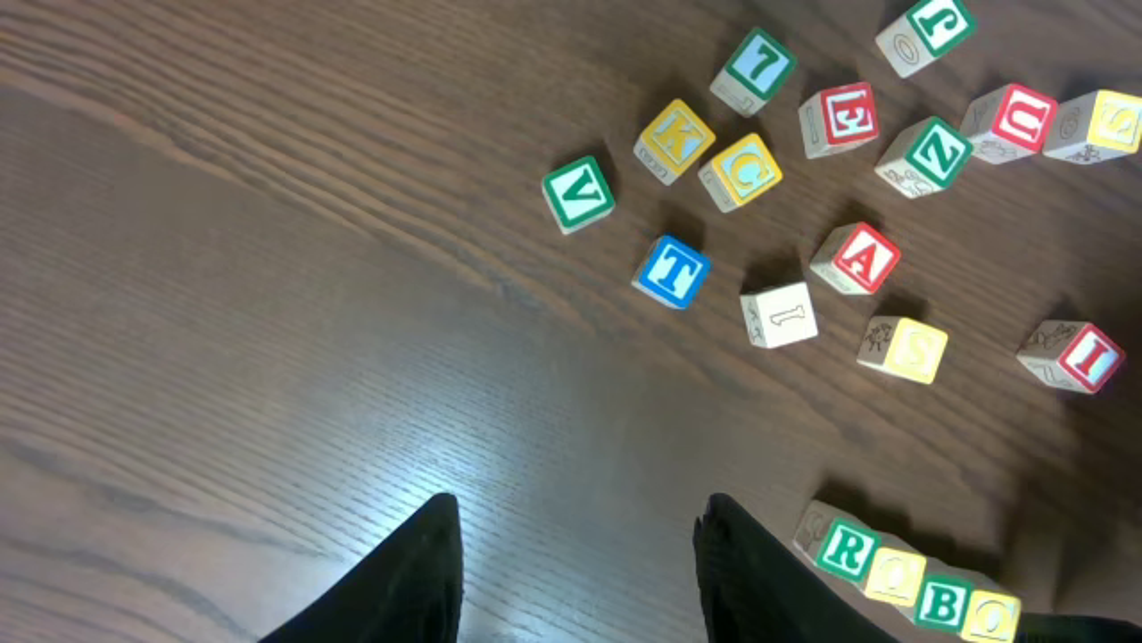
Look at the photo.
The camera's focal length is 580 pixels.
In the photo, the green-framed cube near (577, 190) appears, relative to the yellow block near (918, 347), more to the left.
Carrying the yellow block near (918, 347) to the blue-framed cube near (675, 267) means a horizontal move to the left in the frame.
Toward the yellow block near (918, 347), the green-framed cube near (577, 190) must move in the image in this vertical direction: down.
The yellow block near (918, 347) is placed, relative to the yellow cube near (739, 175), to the right in this shot.
